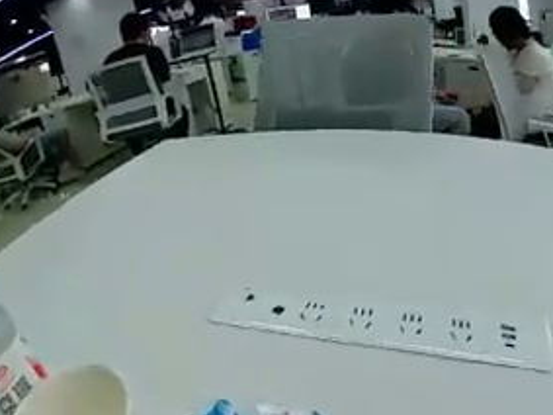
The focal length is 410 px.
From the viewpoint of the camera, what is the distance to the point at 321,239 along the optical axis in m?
0.469

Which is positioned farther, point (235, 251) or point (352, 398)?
point (235, 251)

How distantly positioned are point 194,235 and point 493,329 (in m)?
0.362

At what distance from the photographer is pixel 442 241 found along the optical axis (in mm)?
441

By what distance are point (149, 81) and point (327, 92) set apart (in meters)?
2.109

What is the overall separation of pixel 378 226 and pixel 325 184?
148 millimetres

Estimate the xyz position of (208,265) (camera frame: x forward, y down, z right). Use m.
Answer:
(0.445, 0.063, -0.075)

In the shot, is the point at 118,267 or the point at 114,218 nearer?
the point at 118,267

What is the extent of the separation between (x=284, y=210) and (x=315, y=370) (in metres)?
0.286

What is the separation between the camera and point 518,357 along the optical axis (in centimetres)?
27.5

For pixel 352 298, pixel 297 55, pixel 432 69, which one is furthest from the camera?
pixel 297 55

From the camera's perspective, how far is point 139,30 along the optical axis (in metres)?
3.195

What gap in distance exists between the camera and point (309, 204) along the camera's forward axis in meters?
0.558

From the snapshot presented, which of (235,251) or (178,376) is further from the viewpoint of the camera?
(235,251)

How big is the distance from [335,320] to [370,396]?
8.7cm

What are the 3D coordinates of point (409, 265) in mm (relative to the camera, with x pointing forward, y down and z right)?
(404, 52, 136)

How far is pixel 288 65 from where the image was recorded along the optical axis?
1.050 m

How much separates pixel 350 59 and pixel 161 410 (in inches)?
35.87

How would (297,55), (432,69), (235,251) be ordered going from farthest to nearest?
1. (297,55)
2. (432,69)
3. (235,251)

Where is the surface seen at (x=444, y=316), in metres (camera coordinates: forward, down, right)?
(0.330, 0.084, 0.149)

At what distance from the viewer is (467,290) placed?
1.173ft

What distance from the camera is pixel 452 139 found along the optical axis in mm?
789

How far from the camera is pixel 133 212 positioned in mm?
626
